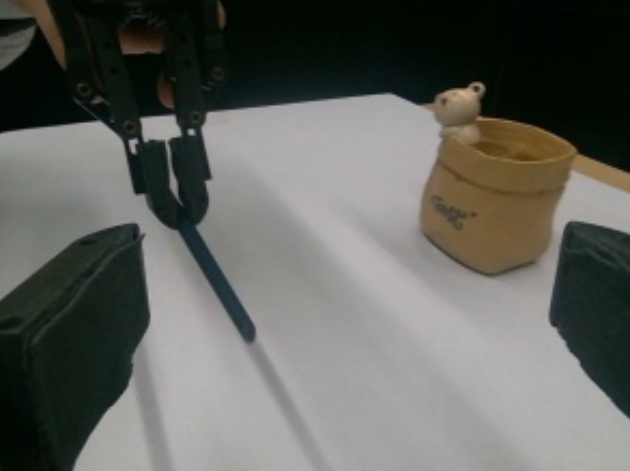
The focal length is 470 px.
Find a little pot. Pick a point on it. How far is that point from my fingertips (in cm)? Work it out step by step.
Where the fingertips would meet: at (343, 240), depth ≈ 11.2 cm
Little pot: at (495, 207), depth ≈ 27.0 cm
Forward = object depth − fingertip depth = 27.0 − 11.2 = 15.8 cm
Right of the fingertips ≈ 10.0 cm
Down from the fingertips ≈ -1.0 cm
Straight-line distance = √(forward² + right² + down²) = √(15.8² + 10.0² + (-1.0)²) = 18.7 cm
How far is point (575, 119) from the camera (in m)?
1.429
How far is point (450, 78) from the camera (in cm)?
144.4
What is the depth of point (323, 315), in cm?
25.5
